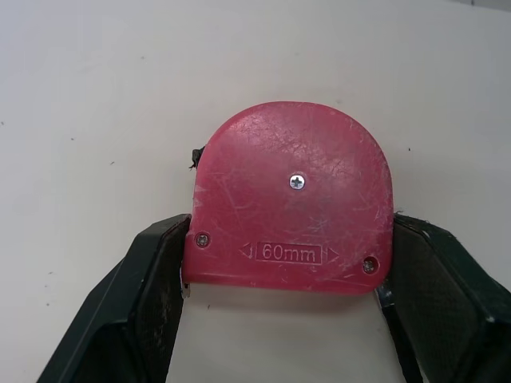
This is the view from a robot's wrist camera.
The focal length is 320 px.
breadth of the rounded red tape measure:
5.5 centimetres
